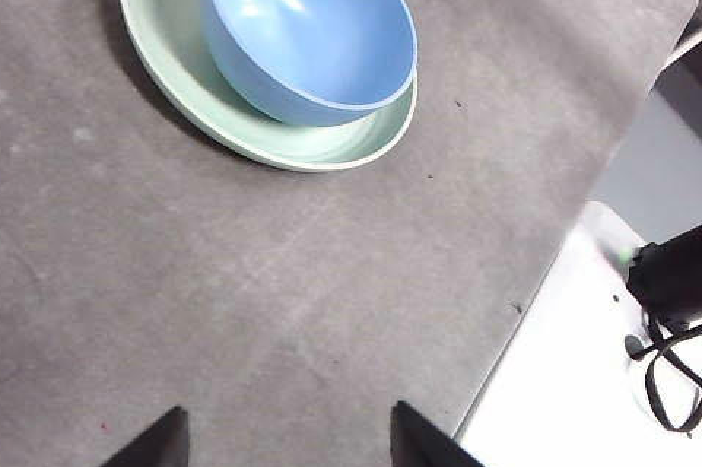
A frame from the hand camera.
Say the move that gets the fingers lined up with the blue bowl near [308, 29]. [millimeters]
Right: 10 millimetres / up: 63 millimetres
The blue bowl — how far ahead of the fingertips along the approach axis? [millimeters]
368 millimetres
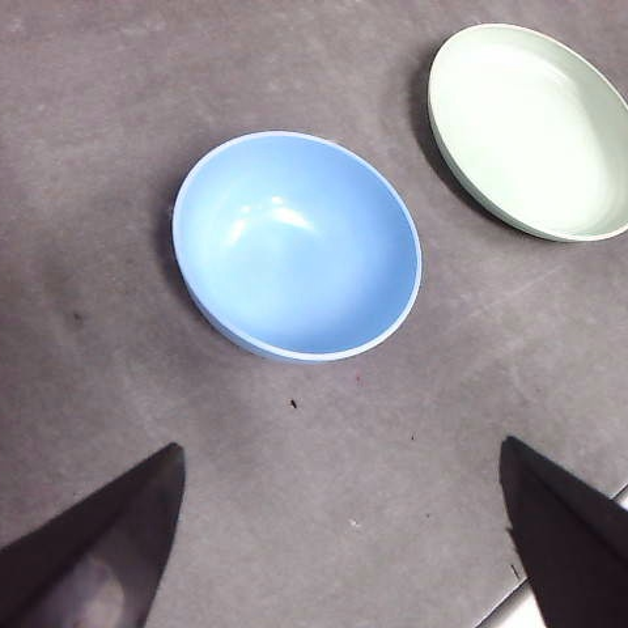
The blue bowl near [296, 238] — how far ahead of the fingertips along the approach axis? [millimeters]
257 millimetres
